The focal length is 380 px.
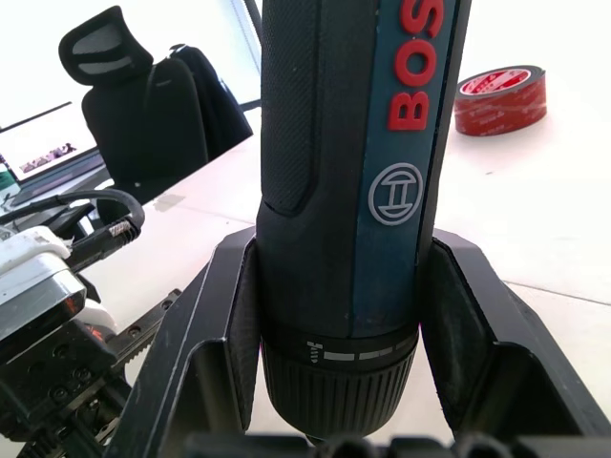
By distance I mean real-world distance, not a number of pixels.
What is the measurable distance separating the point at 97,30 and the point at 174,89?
263 mm

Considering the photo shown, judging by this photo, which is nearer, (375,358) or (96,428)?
(375,358)

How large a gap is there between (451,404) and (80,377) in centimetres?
14.0

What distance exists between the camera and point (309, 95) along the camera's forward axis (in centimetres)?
6.1

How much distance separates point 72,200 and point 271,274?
171 millimetres

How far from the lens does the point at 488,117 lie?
15.89 inches

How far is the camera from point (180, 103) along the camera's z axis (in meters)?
0.980

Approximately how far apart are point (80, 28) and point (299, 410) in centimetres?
122.9

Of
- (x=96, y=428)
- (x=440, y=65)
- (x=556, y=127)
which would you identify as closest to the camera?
(x=440, y=65)

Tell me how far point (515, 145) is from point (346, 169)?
38.3cm

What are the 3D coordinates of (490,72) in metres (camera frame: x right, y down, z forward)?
(0.223, -0.185, 0.449)

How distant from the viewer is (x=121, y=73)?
3.357 ft

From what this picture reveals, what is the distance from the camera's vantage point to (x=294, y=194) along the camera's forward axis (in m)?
0.067

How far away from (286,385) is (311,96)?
6.4cm

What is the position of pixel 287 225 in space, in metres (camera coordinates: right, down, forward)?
(-0.003, 0.000, 0.070)

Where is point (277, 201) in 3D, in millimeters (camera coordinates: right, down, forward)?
(-5, -4, 70)

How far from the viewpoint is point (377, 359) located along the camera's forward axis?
0.255ft

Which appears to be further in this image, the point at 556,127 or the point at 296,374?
the point at 556,127

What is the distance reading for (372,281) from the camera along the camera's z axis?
70 mm

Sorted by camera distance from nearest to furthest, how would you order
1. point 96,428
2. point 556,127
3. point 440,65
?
point 440,65 → point 96,428 → point 556,127

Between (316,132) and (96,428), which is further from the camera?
(96,428)

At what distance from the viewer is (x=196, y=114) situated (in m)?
0.968

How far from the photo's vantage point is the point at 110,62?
1015 millimetres
